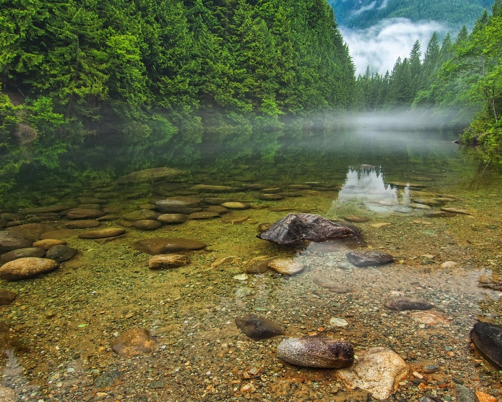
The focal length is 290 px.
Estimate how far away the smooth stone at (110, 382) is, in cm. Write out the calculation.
Edges: (92, 391), (122, 373)
Real size ≈ 27.5 cm
Apparent size = √((122 - 92)² + (391 - 373)²) = 35 px
Distance = focal length × real size / apparent size = 290 × 27.5 / 35 = 227.9 cm
